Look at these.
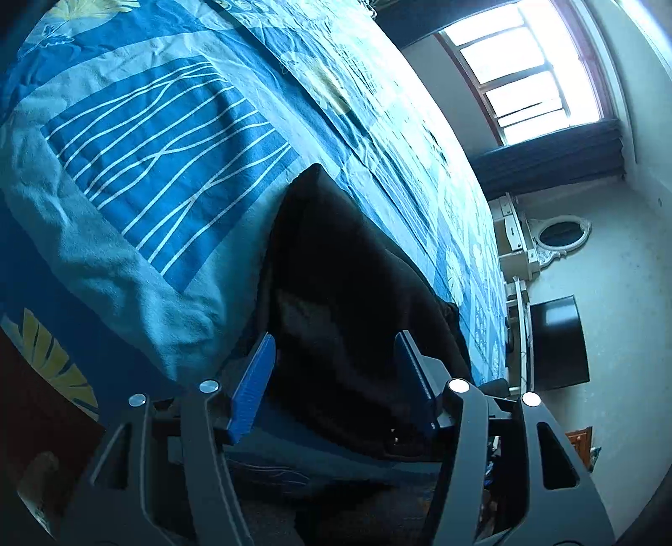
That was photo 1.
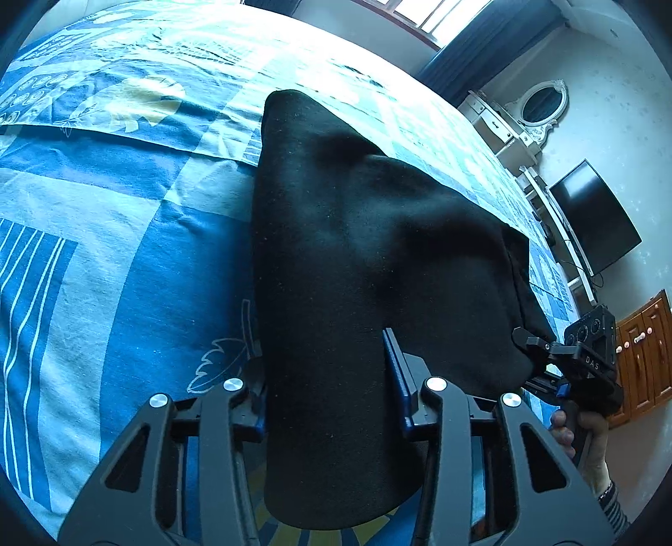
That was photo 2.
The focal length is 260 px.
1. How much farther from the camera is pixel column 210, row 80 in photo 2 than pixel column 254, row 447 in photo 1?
56 millimeters
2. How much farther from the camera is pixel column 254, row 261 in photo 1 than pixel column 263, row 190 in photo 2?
39 millimeters
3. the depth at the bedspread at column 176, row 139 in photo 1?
124 millimeters
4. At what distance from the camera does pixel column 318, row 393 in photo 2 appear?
79 millimeters
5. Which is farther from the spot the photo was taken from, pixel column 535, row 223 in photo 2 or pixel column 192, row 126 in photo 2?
Pixel column 535, row 223 in photo 2
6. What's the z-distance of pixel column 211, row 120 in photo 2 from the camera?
168 millimeters
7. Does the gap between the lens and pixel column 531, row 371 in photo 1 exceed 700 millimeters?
Yes
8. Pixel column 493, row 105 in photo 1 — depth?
2267 millimeters
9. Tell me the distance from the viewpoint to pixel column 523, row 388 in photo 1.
1332 millimeters
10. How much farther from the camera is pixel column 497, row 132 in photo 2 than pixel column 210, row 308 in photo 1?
1695 millimeters
